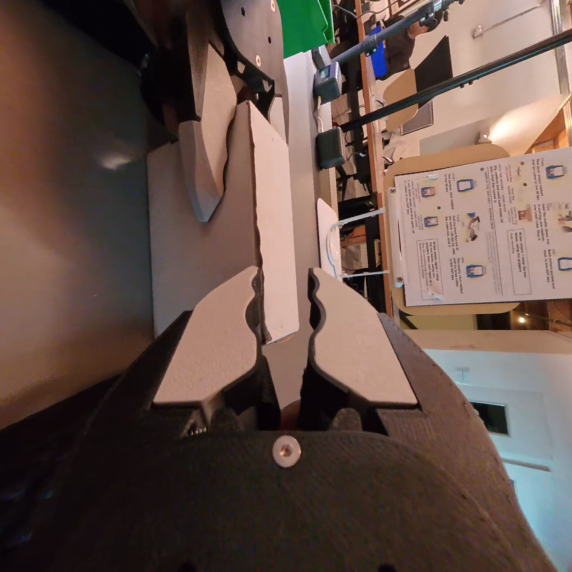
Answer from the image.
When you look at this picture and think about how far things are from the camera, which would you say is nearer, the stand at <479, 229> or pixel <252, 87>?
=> The closer one is pixel <252, 87>.
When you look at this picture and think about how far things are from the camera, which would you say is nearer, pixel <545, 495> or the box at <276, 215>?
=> The closer one is the box at <276, 215>.
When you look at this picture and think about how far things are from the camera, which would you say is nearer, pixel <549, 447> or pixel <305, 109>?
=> The closer one is pixel <305, 109>.
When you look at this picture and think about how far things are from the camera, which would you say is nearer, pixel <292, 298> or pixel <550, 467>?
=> The closer one is pixel <292, 298>.
